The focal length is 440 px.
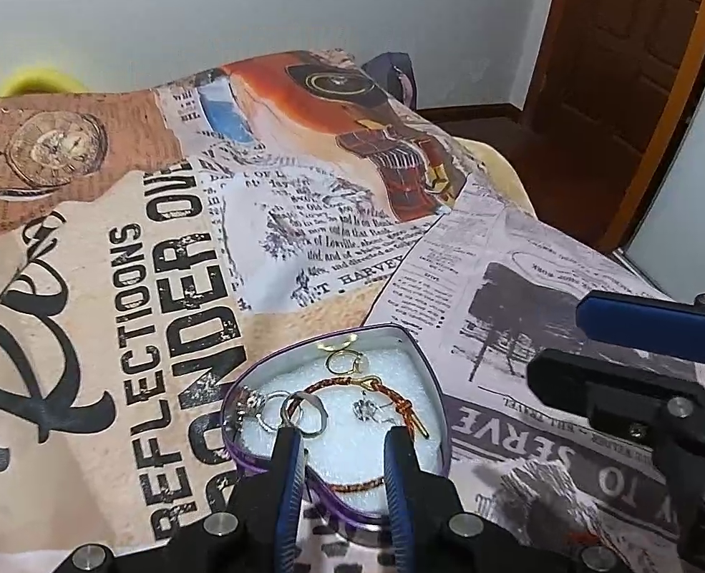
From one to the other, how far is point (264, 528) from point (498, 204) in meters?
0.36

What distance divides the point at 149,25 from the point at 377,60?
2.457 ft

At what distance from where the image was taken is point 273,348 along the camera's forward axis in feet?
0.79

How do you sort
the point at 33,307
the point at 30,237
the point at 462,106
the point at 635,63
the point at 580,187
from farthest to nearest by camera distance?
the point at 462,106 → the point at 580,187 → the point at 635,63 → the point at 30,237 → the point at 33,307

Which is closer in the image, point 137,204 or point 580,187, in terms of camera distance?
point 137,204

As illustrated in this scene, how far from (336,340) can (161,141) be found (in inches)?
15.27

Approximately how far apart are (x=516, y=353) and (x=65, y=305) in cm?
27.6

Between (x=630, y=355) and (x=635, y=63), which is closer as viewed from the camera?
(x=630, y=355)

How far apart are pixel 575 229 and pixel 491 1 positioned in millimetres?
1068

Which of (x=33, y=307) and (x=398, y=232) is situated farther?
(x=398, y=232)

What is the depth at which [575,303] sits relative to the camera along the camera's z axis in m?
0.27

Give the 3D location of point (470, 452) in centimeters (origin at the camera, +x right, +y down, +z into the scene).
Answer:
(5.7, 7.9, 19.6)

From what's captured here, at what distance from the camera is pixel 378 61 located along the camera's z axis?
4.453ft

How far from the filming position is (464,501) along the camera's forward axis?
0.580 ft

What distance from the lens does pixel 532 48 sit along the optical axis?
1808 mm

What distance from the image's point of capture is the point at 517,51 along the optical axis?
185.1 cm

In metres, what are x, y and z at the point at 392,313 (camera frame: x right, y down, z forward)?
(0.024, 0.016, 0.266)

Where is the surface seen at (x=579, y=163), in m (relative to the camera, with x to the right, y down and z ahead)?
(1.041, -0.590, 1.788)

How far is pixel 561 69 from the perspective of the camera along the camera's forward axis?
1710mm

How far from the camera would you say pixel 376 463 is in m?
0.17

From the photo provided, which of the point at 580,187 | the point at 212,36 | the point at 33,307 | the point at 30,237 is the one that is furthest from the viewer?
the point at 580,187

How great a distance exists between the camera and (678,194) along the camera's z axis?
94.0 centimetres

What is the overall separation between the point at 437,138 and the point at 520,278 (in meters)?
0.28
